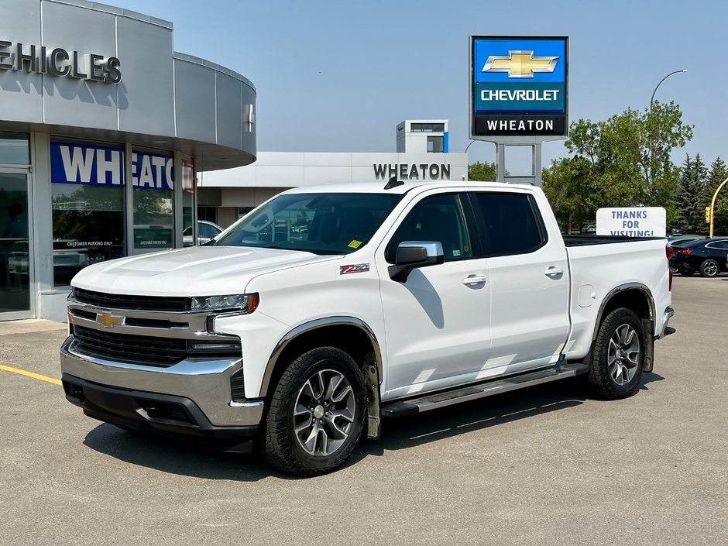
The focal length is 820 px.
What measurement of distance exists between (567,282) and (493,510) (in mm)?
2825

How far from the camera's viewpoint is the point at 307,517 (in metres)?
4.57

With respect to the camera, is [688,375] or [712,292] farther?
[712,292]

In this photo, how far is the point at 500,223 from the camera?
667 cm

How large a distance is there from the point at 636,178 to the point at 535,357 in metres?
38.8

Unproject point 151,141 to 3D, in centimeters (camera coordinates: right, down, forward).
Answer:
(-368, -228, 1416)

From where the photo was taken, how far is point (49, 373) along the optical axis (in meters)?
8.70

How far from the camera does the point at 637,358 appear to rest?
7785mm

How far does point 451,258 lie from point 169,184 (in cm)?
1035

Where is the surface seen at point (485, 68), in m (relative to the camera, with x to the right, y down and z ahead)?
(2.78, -4.67, 18.69)

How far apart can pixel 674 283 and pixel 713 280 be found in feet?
8.83

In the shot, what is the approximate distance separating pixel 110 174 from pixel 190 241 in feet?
11.9

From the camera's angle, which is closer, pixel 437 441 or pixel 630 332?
pixel 437 441

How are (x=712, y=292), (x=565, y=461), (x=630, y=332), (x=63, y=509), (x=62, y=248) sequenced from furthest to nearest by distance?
(x=712, y=292), (x=62, y=248), (x=630, y=332), (x=565, y=461), (x=63, y=509)

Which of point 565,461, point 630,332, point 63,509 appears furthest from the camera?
point 630,332

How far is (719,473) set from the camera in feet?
17.7

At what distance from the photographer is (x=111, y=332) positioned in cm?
515

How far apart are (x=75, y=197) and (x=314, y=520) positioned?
10255 millimetres

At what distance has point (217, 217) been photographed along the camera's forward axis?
51594 mm

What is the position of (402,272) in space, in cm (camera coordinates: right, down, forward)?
(26, -1, 564)

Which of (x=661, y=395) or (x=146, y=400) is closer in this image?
(x=146, y=400)

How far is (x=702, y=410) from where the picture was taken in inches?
285

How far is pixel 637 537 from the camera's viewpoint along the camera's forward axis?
429 centimetres
